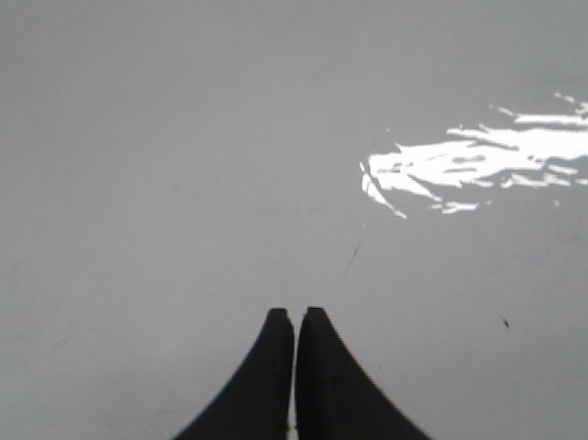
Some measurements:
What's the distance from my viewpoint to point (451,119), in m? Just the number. 0.220
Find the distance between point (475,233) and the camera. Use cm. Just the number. 20.2
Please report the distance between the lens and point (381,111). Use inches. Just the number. 8.9
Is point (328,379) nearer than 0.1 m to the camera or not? yes
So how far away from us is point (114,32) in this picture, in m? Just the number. 0.274
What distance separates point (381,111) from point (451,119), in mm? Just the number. 31
